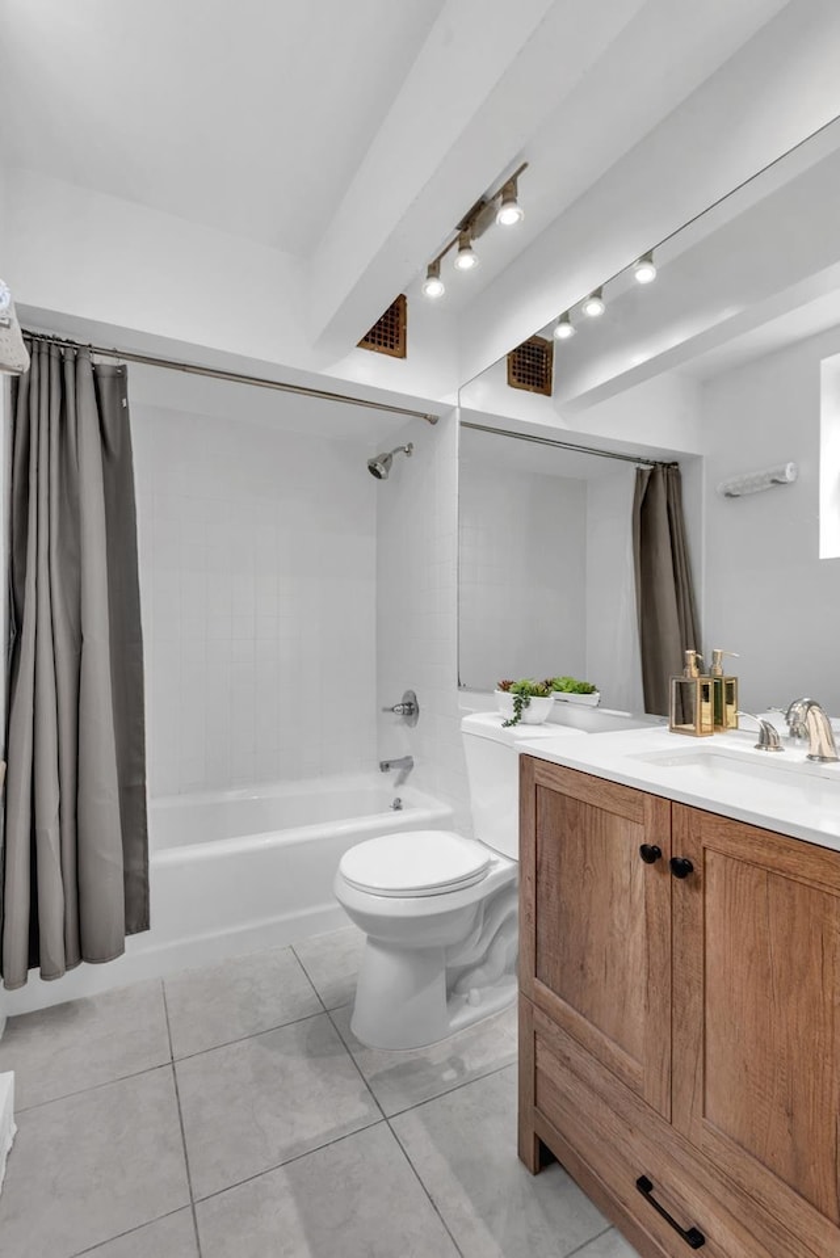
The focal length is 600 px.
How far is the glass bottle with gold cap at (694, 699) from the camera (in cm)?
147.0
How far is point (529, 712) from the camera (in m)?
1.96
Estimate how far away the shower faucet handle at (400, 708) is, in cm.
281.2
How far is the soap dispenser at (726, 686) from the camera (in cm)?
144.5
